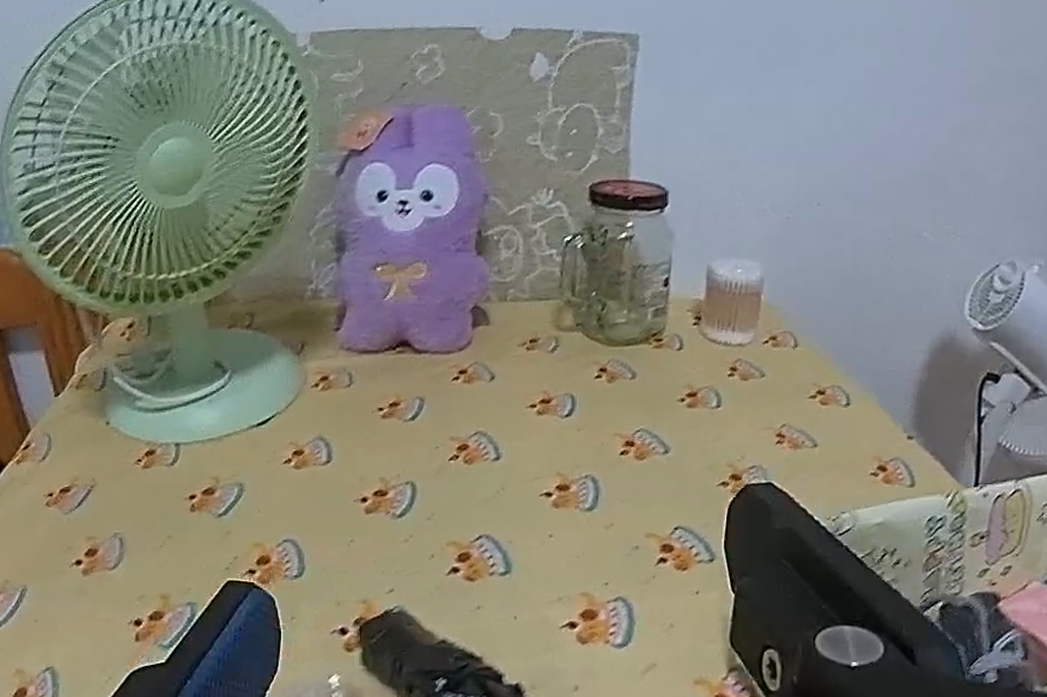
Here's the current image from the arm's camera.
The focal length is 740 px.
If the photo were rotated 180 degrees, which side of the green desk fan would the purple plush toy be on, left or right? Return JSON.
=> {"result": "left"}
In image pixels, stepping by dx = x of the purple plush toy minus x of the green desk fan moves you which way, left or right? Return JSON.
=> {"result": "right"}
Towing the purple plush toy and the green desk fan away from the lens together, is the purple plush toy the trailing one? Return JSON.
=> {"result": "no"}
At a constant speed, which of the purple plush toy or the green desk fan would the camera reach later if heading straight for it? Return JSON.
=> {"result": "the purple plush toy"}
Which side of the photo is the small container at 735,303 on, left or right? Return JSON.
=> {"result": "right"}
